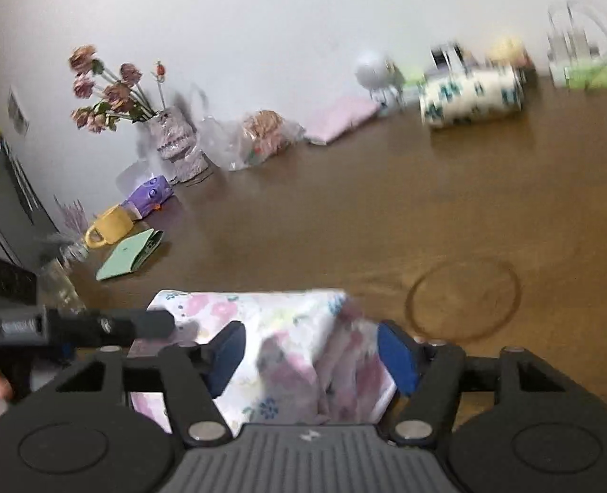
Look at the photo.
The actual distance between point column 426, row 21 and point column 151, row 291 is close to 68.2 centimetres.
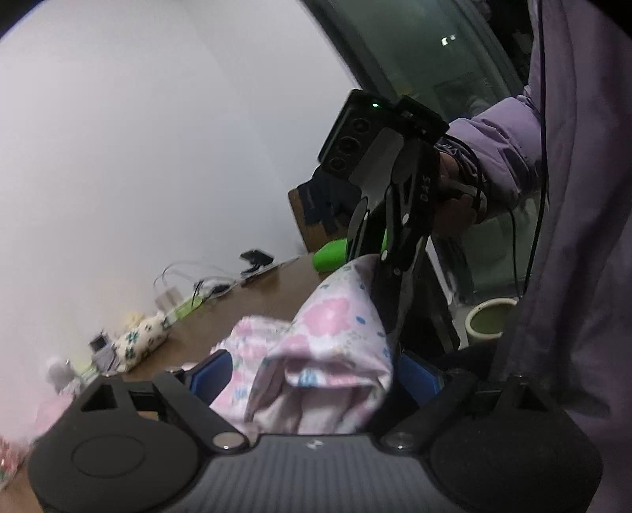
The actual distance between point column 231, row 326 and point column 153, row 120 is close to 97.6 centimetres.
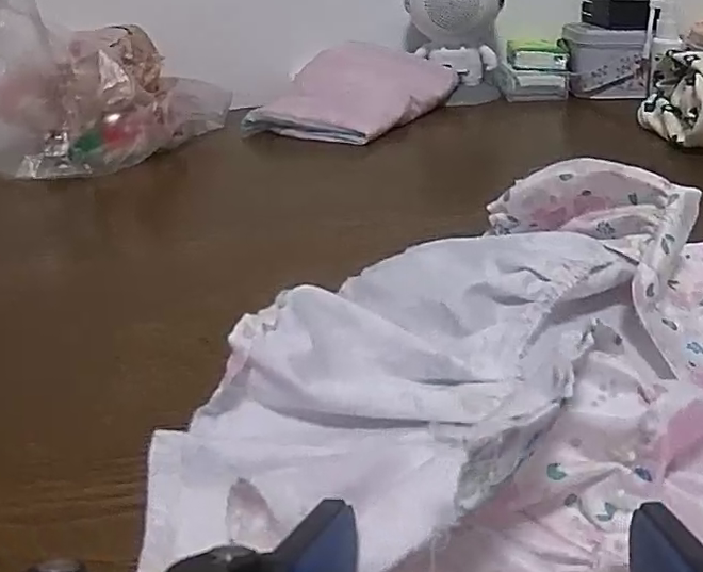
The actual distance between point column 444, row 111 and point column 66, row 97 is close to 31.0 centimetres.
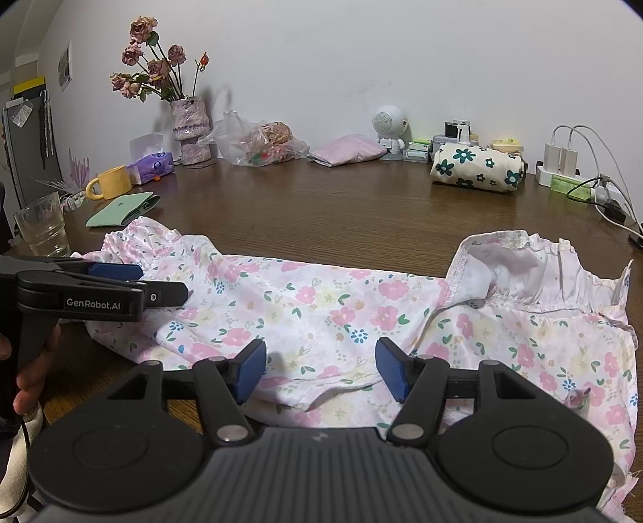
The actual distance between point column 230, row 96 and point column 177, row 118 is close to 19.3 centimetres.
